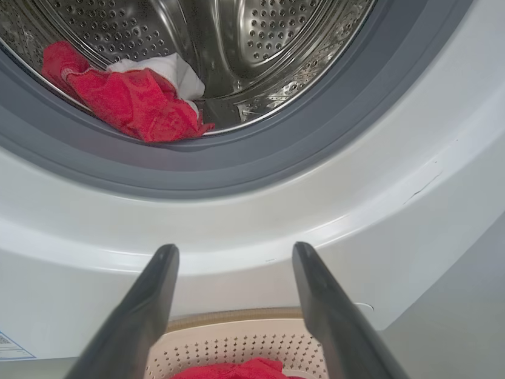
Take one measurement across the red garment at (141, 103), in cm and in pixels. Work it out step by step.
Real size ~ 15.2 cm
Endpoints: (45, 48), (198, 136)
Apparent size = sqrt((198 - 45)**2 + (136 - 48)**2) = 177 px
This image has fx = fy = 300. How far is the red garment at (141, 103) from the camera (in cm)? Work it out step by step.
Distance = focal length * real size / apparent size = 300 * 15.2 / 177 = 25.8 cm
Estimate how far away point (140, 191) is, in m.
0.239
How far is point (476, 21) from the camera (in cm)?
17.1
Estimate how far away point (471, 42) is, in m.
0.179
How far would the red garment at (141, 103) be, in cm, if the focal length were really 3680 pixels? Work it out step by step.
Distance = focal length * real size / apparent size = 3680 * 15.2 / 177 = 316.0 cm
